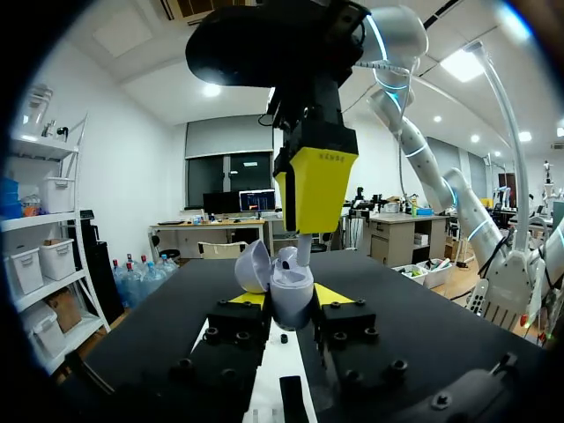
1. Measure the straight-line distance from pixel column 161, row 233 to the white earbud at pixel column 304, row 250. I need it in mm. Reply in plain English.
The actual distance between pixel column 161, row 233 and the white earbud at pixel column 304, row 250 is close to 3090 mm.
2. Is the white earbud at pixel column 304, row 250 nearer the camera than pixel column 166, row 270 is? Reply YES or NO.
YES
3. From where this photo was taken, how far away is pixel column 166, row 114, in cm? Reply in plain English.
Pixel column 166, row 114 is at a depth of 209.0 cm.
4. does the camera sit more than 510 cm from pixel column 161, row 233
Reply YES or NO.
NO
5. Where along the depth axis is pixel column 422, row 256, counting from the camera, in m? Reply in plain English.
From where the picture was taken, pixel column 422, row 256 is about 1.736 m away.
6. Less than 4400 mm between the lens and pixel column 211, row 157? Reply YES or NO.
YES
